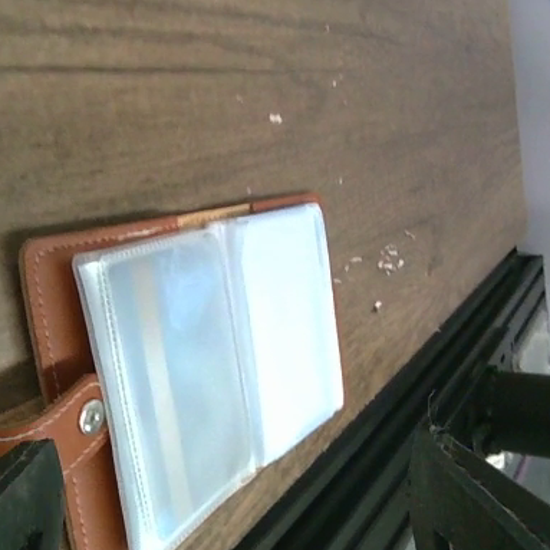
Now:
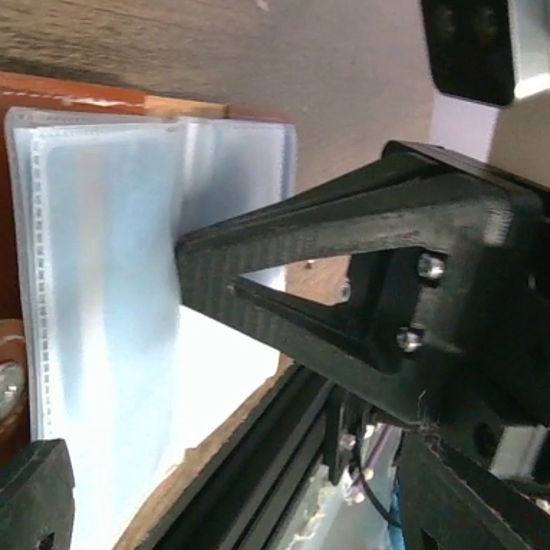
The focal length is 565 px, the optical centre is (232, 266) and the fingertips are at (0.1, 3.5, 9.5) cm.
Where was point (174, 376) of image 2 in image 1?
[233, 409]
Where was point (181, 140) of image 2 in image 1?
[216, 237]
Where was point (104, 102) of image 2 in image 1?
[146, 231]
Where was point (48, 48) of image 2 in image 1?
[105, 206]
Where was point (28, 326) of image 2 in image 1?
[100, 377]
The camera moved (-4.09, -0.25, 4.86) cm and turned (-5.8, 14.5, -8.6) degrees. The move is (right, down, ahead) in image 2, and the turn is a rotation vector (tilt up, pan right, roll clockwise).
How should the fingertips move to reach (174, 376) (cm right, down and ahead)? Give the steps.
Match in image 1: (233, 409)
Lens distortion: small
Corrected for the turn = (233, 409) rotated by (5.8, -14.5, 8.6) degrees = (71, 341)
Shift in x = 71 - 174 = -103 px
Pixels from centre = 71 - 232 = -161 px
Depth = (focal length * move right - pixels from centre * move ahead) / shift = (565 * (-4.09) - (-161) * 4.86) / (-103) = (-2310.85 - (-782.46)) / (-103) = -1528.39 / (-103) = 14.8 cm
Right of the camera = (x - centre x) * depth / focal length = (174 - 232) * 14.8 / 565 = -1.5 cm
Down from the camera = (y - centre y) * depth / focal length = (376 - 266) * 14.8 / 565 = 2.9 cm
Offset = (right, down, depth) - fingertips = (-1.5, 2.9, 14.8) - (0.1, 3.5, 9.5) = (-1.6, -0.6, 5.3) cm
Between the fingers? no
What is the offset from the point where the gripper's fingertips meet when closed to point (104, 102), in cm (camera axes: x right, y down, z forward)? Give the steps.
Match in image 1: (146, 231)
Lens distortion: small
Corrected for the turn = (146, 231) rotated by (5.8, -14.5, 8.6) degrees = (0, 143)
Shift in x = 0 - 104 = -104 px
Pixels from centre = 0 - 232 = -232 px
Depth = (focal length * move right - pixels from centre * move ahead) / shift = (565 * (-4.09) - (-232) * 4.86) / (-104) = (-2310.85 - (-1127.52)) / (-104) = -1183.33 / (-104) = 11.4 cm
Right of the camera = (x - centre x) * depth / focal length = (104 - 232) * 11.4 / 565 = -2.6 cm
Down from the camera = (y - centre y) * depth / focal length = (102 - 266) * 11.4 / 565 = -3.3 cm
Offset = (right, down, depth) - fingertips = (-2.6, -3.3, 11.4) - (0.1, 3.5, 9.5) = (-2.7, -6.8, 1.9) cm
Between the fingers? no
